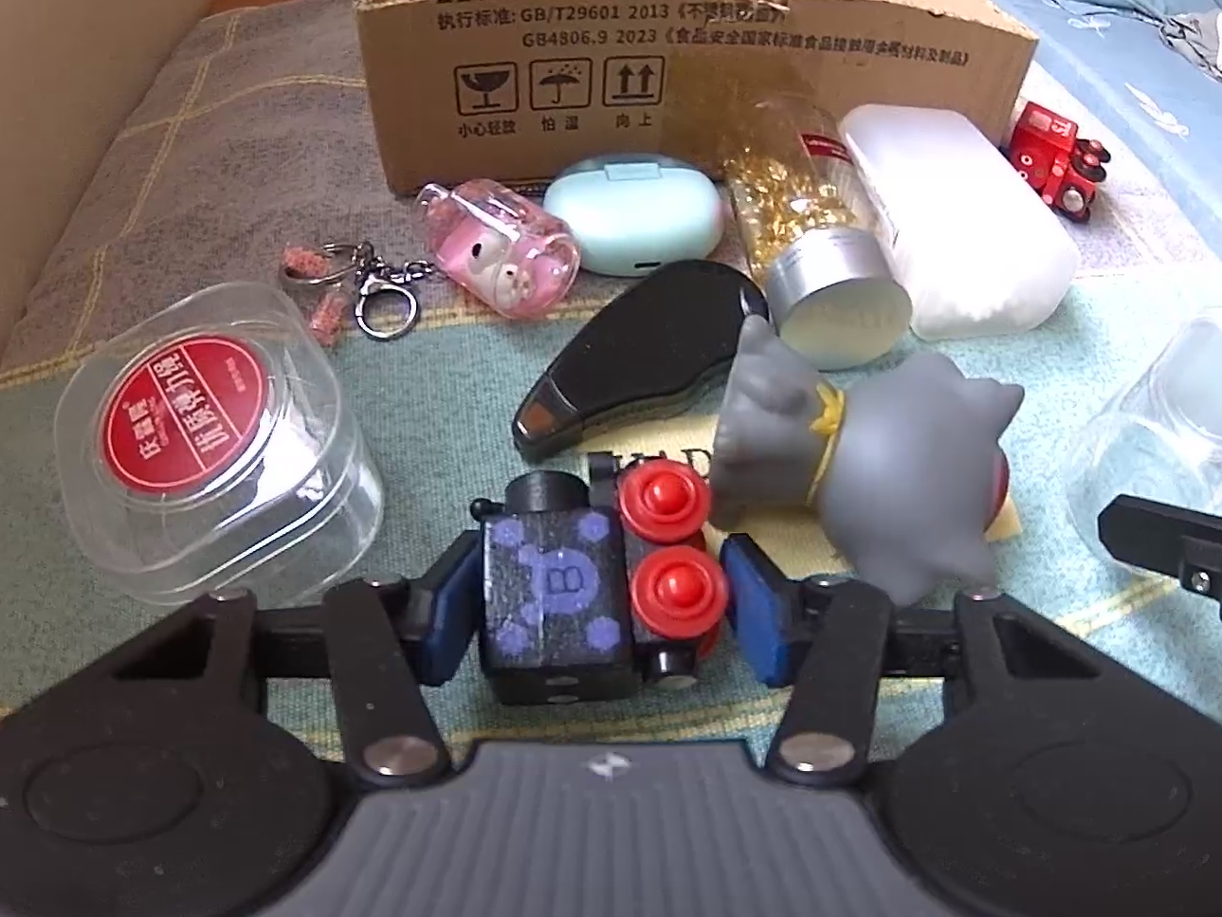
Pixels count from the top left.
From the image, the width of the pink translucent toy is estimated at 3.2 centimeters.
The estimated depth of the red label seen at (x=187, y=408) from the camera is 13.9 centimeters.
